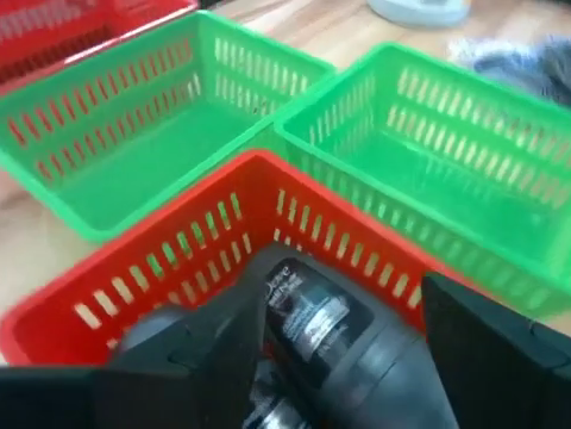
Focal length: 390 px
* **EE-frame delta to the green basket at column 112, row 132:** Left by 134 millimeters, up by 25 millimeters, forward by 140 millimeters
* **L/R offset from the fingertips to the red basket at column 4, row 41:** Left by 222 millimeters
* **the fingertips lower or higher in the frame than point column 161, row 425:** Higher
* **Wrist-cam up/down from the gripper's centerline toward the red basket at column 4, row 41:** Up
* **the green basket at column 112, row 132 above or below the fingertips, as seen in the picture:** Above
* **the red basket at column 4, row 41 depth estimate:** 259 millimeters
